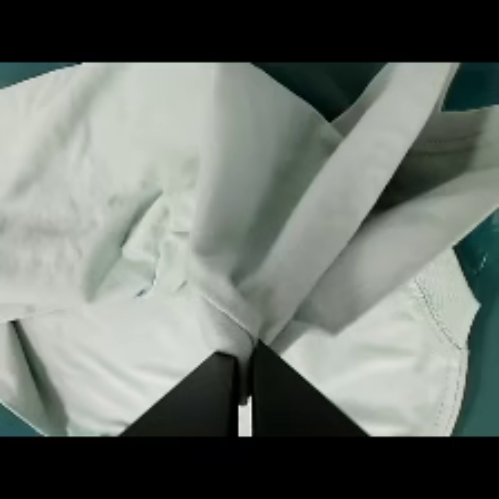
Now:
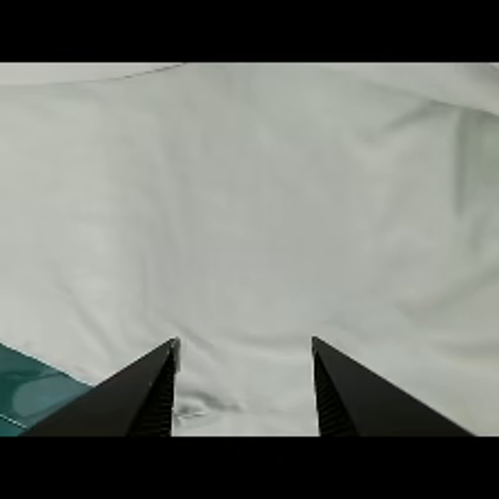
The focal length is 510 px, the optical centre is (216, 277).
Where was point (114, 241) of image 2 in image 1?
[83, 329]
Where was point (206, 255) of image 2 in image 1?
[182, 365]
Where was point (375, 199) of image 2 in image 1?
[352, 365]
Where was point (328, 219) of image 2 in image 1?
[307, 367]
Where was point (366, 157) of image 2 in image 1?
[352, 332]
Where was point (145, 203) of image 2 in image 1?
[127, 307]
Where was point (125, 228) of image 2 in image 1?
[99, 321]
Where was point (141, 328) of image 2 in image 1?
[97, 409]
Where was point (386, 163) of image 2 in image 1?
[368, 342]
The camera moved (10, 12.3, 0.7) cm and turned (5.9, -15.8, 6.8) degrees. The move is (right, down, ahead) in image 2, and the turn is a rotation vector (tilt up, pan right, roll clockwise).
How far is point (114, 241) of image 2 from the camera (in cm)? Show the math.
Same point in image 1: (83, 329)
Lens distortion: small
Without the rotation = (83, 329) rotated by (-5.9, 15.8, -6.8) degrees = (235, 388)
Parallax in y = 388 − 241 = 147 px
Pixels from centre = 388 − 277 = 111 px
Depth = (focal length × move down − pixels from centre × move ahead) ÷ parallax = (510 × 12.3 − 111 × 0.7) ÷ 147 = (6273 − 77.7) ÷ 147 = 6195.3 ÷ 147 = 42.1 cm
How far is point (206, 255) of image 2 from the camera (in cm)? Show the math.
Same point in image 1: (182, 365)
Lens distortion: small
Without the rotation = (182, 365) rotated by (-5.9, 15.8, -6.8) degrees = (340, 418)
Parallax in y = 418 − 255 = 163 px
Pixels from centre = 418 − 277 = 141 px
Depth = (focal length × move down − pixels from centre × move ahead) ÷ parallax = (510 × 12.3 − 141 × 0.7) ÷ 163 = (6273 − 98.7) ÷ 163 = 6174.3 ÷ 163 = 37.9 cm
